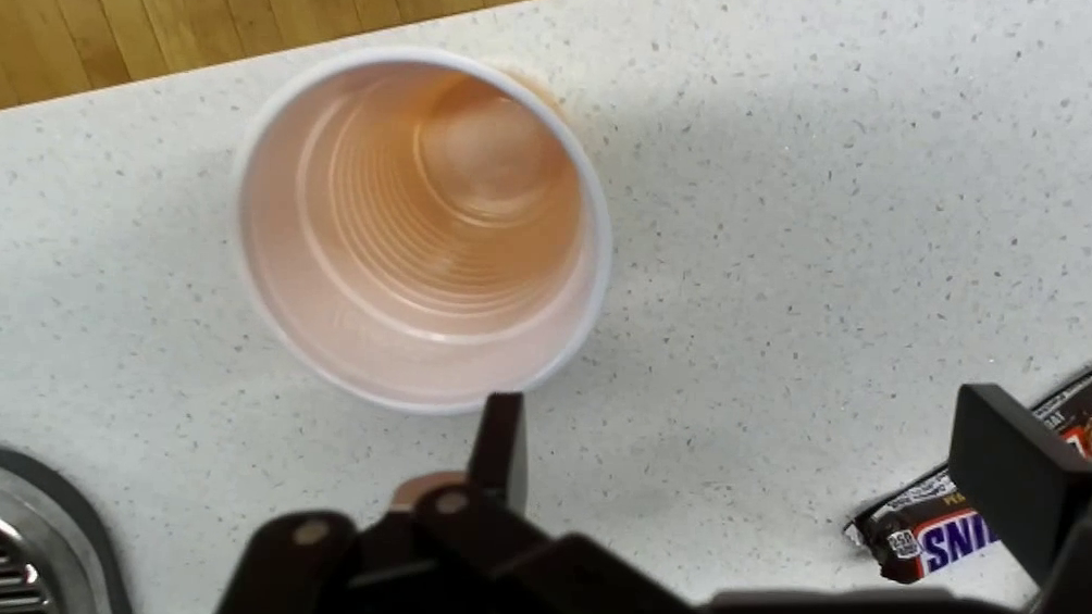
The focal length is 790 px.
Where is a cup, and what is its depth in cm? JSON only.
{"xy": [425, 229], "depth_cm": 28.4}
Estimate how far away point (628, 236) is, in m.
0.310
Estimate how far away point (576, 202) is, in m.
0.296
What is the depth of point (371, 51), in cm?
17.0
